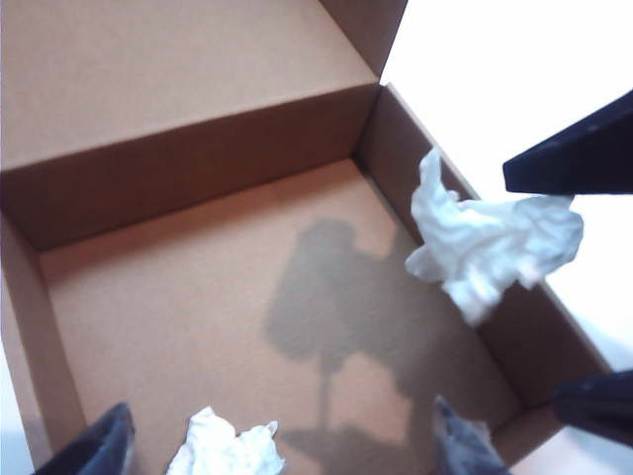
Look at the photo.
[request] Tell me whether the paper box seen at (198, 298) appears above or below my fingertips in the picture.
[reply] The paper box seen at (198, 298) appears above the fingertips in the picture.
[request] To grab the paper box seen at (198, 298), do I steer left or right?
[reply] Pretty sure it's left.
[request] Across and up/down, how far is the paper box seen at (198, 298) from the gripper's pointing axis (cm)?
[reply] Move 5.7 cm left and 5.9 cm down.
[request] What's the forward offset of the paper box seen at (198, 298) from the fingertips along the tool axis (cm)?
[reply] Roughly 12.2 cm ahead of the tips.
